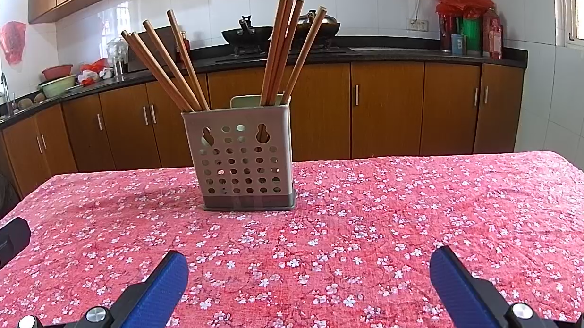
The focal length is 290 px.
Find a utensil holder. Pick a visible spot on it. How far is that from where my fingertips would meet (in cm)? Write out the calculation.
Where the fingertips would meet: pixel (311, 247), depth ≈ 12.9 cm
Utensil holder: pixel (243, 172), depth ≈ 35.3 cm
Forward = object depth - fingertip depth = 35.3 - 12.9 = 22.4 cm
Right of the fingertips ≈ -8.2 cm
Down from the fingertips ≈ -3.0 cm
Straight-line distance = sqrt(forward^2 + right^2 + down^2) = sqrt(22.4^2 + (-8.2)^2 + (-3.0)^2) = 24.0 cm
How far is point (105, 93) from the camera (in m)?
1.368
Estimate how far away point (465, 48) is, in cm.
160.5
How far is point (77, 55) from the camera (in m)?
1.747
